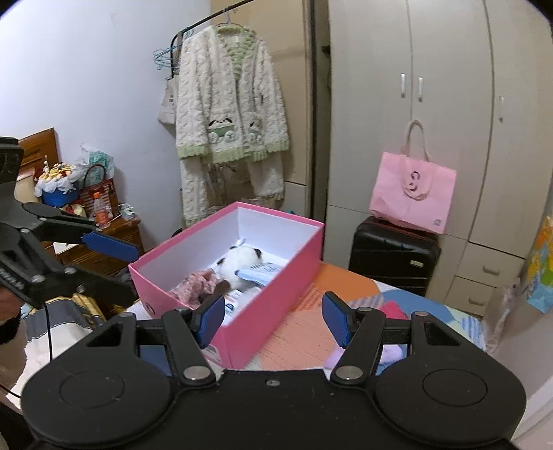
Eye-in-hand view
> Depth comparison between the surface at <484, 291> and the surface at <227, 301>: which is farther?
surface at <484, 291>
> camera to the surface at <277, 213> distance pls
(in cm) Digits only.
51.5
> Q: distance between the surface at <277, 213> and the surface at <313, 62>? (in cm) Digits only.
64.5
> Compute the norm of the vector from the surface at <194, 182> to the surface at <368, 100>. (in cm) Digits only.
83.4
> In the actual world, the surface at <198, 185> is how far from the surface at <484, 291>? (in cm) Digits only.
146.6
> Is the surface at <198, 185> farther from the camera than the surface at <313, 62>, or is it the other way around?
surface at <198, 185>
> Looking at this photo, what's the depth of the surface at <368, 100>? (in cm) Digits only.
90.0
